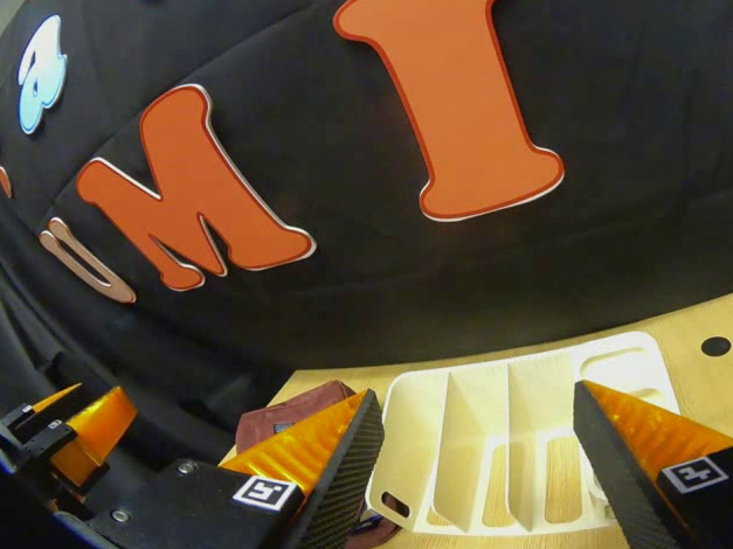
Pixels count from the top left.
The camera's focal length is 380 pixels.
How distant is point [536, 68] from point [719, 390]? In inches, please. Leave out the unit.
20.6
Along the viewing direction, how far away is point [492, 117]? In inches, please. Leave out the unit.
12.0
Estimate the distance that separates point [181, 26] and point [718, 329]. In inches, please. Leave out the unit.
34.8
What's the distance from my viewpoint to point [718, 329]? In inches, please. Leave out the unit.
15.8
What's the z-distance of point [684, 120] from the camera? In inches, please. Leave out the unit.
9.7
